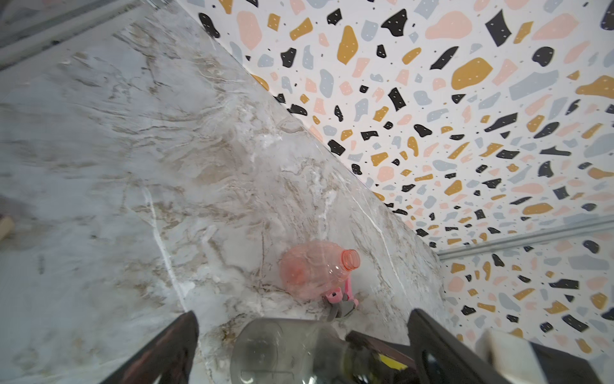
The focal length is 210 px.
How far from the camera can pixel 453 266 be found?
869 millimetres

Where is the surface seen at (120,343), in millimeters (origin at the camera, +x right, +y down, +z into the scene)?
(-193, 141, 225)

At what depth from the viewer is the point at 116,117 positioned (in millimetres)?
293

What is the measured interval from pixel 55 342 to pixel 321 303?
34.5 cm

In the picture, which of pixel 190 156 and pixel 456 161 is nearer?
pixel 190 156

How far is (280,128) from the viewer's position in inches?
19.93

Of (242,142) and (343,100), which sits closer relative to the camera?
(242,142)

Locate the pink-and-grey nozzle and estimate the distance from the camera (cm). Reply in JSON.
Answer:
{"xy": [339, 300], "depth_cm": 41.2}

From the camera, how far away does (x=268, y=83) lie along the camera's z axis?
49.2 cm

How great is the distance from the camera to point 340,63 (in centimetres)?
43.9

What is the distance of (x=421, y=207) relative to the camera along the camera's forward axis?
0.747 meters

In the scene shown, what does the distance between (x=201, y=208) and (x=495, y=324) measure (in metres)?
0.952

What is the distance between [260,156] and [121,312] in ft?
1.007

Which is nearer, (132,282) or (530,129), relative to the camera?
(132,282)

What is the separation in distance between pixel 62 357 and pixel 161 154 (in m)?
0.231

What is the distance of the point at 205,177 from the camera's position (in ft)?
1.134

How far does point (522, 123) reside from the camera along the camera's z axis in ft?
1.554

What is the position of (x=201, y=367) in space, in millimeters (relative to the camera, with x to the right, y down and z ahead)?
(-125, 191, 261)

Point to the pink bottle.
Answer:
(312, 272)
